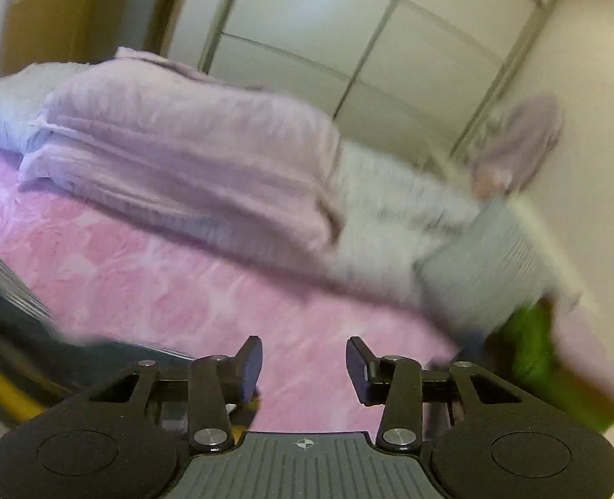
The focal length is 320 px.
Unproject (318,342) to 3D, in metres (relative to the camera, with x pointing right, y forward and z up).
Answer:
(0.026, 0.674, -0.202)

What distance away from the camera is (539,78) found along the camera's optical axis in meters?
1.298

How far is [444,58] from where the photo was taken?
5.137 ft

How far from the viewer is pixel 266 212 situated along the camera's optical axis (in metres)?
0.596

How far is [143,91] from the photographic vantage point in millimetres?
613

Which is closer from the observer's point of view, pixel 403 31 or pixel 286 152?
pixel 286 152

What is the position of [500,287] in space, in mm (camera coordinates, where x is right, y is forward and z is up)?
(487, 699, -90)

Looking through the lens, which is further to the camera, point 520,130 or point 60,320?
point 520,130

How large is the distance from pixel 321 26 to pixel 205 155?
149.5 centimetres

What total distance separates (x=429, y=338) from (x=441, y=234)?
1.347ft

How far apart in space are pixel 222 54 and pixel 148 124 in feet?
4.676

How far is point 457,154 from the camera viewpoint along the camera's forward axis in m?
1.902

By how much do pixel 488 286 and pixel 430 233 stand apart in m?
0.329

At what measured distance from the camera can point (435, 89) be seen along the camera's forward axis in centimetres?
168.9

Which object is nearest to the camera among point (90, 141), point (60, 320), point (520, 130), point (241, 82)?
point (60, 320)

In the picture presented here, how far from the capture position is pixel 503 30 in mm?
1371

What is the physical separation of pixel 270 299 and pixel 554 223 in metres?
1.190

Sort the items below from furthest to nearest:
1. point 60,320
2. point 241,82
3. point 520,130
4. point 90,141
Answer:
point 241,82
point 520,130
point 90,141
point 60,320

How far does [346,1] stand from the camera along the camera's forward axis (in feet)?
4.721

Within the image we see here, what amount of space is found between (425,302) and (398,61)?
155.0 centimetres

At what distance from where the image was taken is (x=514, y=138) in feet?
4.569

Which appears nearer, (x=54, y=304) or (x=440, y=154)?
(x=54, y=304)

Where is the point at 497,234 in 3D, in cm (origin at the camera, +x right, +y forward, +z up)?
(52.4, 77.4, 4.6)
